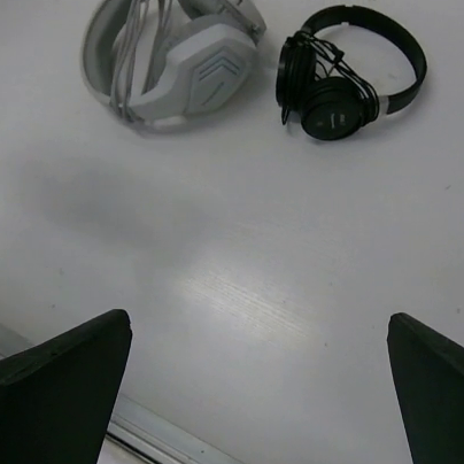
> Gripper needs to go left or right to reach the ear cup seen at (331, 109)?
right
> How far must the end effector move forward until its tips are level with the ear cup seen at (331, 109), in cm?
33.9
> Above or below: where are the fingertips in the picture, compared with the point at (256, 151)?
below
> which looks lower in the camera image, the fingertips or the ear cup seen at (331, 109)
the fingertips
